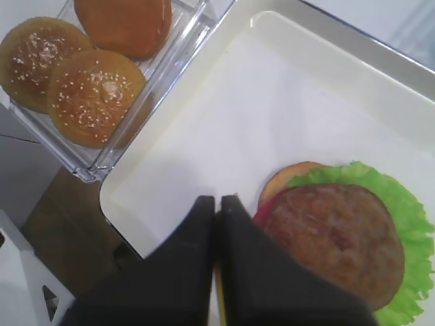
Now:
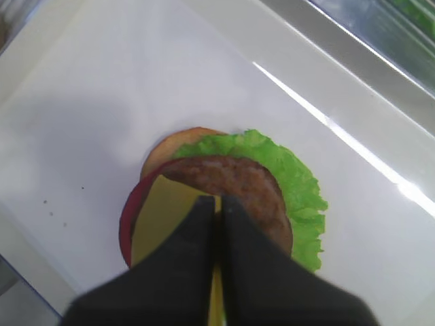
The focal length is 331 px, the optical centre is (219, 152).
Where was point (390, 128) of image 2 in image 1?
out of view
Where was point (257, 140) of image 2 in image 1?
[362, 170]
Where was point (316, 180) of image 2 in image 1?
[421, 205]
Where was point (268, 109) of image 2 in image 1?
[367, 143]
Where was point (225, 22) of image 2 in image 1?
[324, 74]
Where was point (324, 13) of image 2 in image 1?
[415, 61]
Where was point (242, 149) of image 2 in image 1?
[349, 178]
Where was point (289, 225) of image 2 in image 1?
[400, 243]
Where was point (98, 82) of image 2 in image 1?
[220, 130]
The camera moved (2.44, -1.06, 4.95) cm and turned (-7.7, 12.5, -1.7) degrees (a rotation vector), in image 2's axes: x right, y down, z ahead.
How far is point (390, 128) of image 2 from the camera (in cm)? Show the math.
In image 1: out of view, so can't triangulate
Estimated depth ≈ 21.4 cm
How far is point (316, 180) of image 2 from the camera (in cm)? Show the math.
In image 1: (421, 205)
Lens distortion: small
Corrected for the turn = (421, 205) rotated by (7.7, -12.5, 1.7) degrees = (330, 161)
Parallax in y = 161 - 180 = -19 px
Pixels from centre = 161 - 152 = 9 px
Depth = (focal length * move down - pixels from centre * move ahead) / parallax = (331 * (-1.06) - 9 * 4.95) / (-19) = (-350.86 - 44.55) / (-19) = -395.41 / (-19) = 20.8 cm
